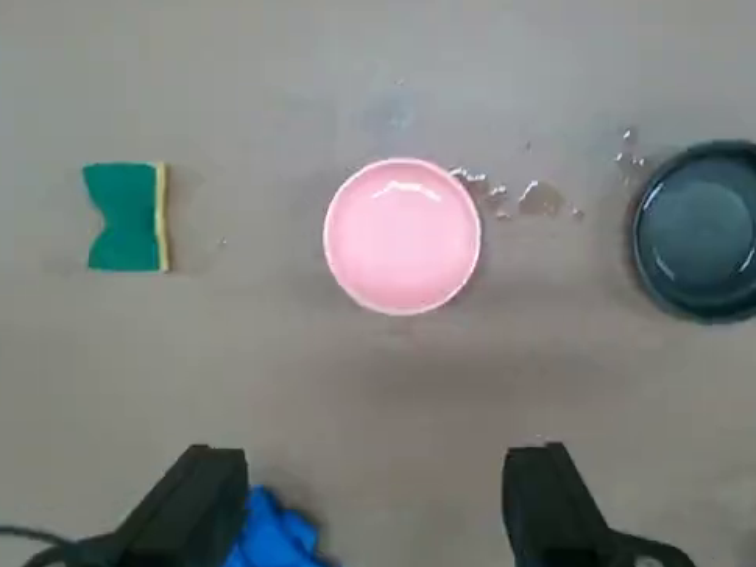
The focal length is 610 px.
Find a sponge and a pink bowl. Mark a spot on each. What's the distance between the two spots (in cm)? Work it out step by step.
Sponge: at (127, 190), depth ≈ 56.5 cm
Pink bowl: at (401, 228), depth ≈ 55.4 cm
Offset in the image plane ≈ 26.1 cm
Depth offset = 56.5 − 55.4 = 1.1 cm
Straight-line distance = √(offset in the image plane² + depth offset²) = √(26.1² + 1.1²) = 26.1 cm
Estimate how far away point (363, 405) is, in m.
0.60
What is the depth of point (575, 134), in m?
0.55
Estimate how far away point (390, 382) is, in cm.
59.3
